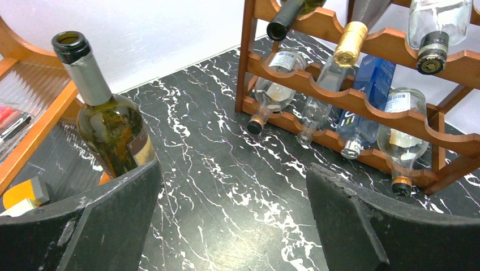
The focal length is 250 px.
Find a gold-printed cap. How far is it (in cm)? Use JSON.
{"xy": [355, 31], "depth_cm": 30.1}
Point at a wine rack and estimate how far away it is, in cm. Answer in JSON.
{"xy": [385, 45], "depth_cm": 32.8}
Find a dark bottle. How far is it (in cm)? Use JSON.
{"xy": [288, 13], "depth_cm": 33.0}
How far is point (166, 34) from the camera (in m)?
0.59
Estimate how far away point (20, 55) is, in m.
0.38
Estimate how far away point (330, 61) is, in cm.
61.0
